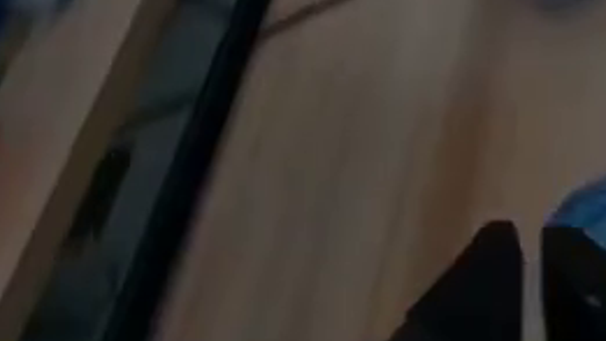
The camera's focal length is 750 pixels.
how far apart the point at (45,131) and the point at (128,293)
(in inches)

Around 8.5 inches.

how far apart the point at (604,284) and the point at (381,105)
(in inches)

Around 13.9 inches.

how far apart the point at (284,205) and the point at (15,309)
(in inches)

Around 7.8 inches.

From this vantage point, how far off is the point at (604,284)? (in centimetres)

Roughly 7.9 centimetres.

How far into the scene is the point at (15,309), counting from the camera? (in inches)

About 11.4 inches from the camera.

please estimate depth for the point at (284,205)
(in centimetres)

Approximately 46.4 centimetres.

